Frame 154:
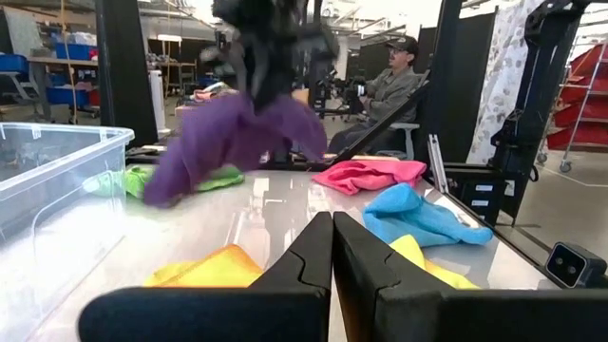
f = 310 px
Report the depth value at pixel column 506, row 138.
Looks like 0.804 m.

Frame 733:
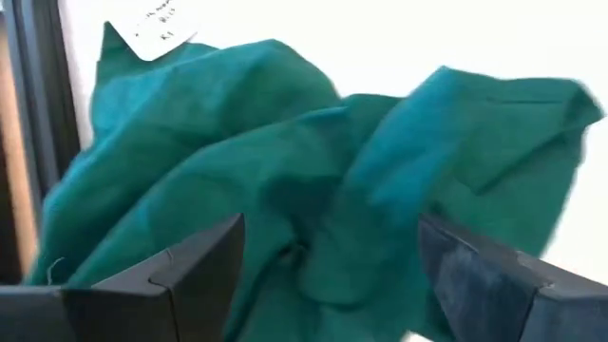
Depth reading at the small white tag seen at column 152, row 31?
0.210 m, roughly.

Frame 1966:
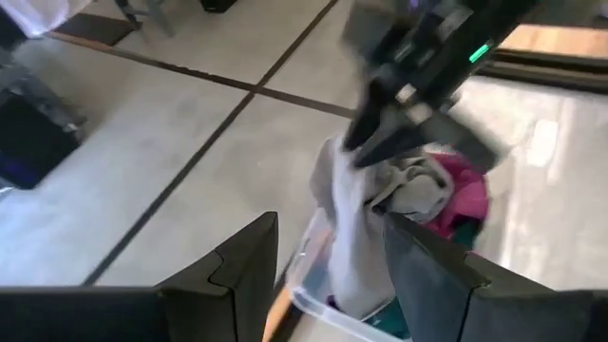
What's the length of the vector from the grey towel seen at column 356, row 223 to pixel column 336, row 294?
0.073 m or so.

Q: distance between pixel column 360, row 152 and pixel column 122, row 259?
Estimated: 1.821 m.

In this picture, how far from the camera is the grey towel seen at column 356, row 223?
Maybe 0.301 m.

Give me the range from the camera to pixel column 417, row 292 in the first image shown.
Maybe 0.056 m.

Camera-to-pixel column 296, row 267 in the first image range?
0.066 m.

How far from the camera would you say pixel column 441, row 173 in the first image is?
It's about 0.727 m away.

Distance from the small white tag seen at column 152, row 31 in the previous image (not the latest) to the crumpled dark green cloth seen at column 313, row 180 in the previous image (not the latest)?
Around 0.165 m.

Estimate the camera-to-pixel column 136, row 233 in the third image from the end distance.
Roughly 0.450 m from the viewpoint.

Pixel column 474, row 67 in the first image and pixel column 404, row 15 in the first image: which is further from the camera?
Pixel column 404, row 15 in the first image is deeper.

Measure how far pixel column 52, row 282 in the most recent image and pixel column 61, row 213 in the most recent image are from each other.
Around 0.496 m, point to point.

